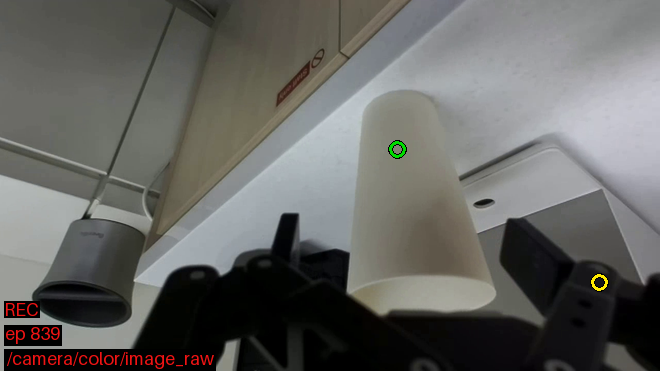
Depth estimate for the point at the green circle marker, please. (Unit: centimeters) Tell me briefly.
Roughly 25cm from the viewpoint.

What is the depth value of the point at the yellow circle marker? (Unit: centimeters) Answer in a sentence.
It's 11cm away.

